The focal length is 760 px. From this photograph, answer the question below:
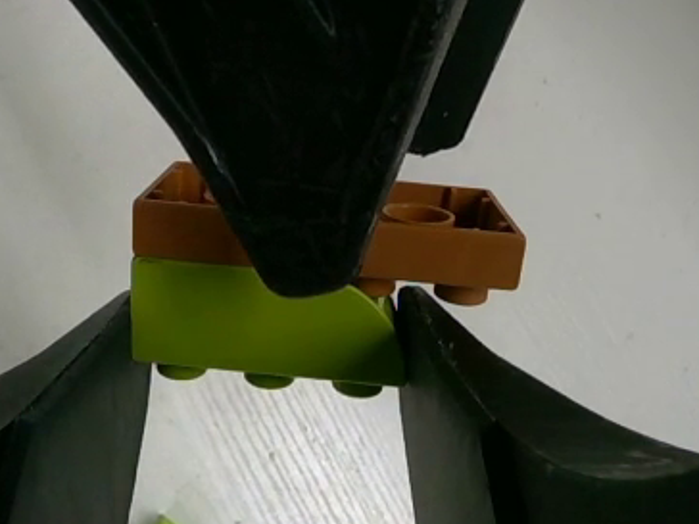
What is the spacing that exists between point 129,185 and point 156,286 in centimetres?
20.0

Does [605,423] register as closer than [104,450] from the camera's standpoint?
Yes

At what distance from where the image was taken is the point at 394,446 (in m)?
0.324

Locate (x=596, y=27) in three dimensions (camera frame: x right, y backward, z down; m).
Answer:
(0.139, -0.427, -0.132)

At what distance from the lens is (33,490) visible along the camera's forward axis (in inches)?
3.32

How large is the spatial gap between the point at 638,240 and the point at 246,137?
0.344 meters

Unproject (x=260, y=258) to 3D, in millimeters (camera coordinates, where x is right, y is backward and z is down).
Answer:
(-12, -103, -1)

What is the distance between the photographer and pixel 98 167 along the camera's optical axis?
0.310m

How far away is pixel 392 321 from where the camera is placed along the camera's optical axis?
0.426 ft

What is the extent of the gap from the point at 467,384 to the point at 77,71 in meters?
0.274

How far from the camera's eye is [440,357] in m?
0.109

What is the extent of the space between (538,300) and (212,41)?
30.4 centimetres

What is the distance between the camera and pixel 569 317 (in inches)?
14.57

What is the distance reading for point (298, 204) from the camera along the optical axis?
97 mm

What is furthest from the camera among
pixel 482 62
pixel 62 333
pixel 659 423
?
pixel 659 423

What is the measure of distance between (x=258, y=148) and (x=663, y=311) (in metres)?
0.343

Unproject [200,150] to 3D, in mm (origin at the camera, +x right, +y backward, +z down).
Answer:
(-19, -95, -14)

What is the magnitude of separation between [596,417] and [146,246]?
7.3 centimetres

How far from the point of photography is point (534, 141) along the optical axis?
1.283 feet

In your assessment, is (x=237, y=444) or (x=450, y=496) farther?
(x=237, y=444)

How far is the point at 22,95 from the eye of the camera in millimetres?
306

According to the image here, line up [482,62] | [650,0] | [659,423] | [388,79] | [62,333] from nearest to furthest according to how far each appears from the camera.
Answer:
[388,79]
[482,62]
[62,333]
[659,423]
[650,0]

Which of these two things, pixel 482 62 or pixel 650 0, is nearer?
pixel 482 62
